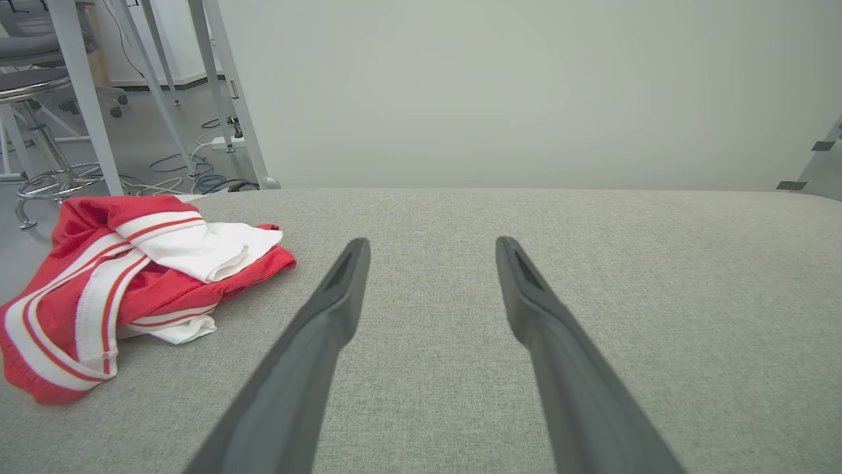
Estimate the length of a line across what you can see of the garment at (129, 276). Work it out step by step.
Actual span ~ 12.3 cm
Opposite edges: (90, 198), (159, 337)
Apparent span = sqrt((159 - 90)**2 + (337 - 198)**2) = 155 px
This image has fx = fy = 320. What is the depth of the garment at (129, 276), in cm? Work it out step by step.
Depth = focal length * actual span / apparent span = 320 * 12.3 / 155 = 25.4 cm
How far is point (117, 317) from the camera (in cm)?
22.2
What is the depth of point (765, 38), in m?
0.508
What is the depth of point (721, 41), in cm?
51.9
